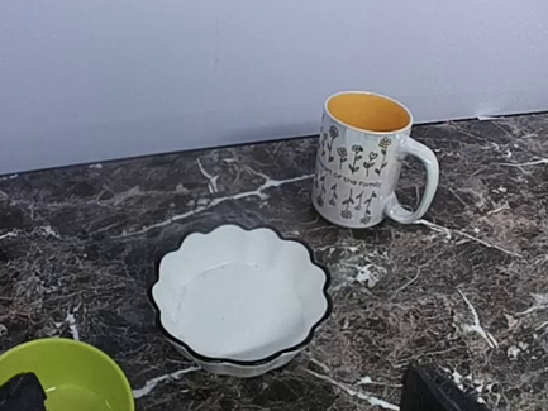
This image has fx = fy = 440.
Input: For the flowered mug to come early in a sideways sweep across the picture, which side should the sweep start on, left or right?
a) left
b) right
Output: b
Input: If the frame stays fixed, which way must the picture move to put the flowered mug in the centre, right or left?
a) left
b) right
Output: a
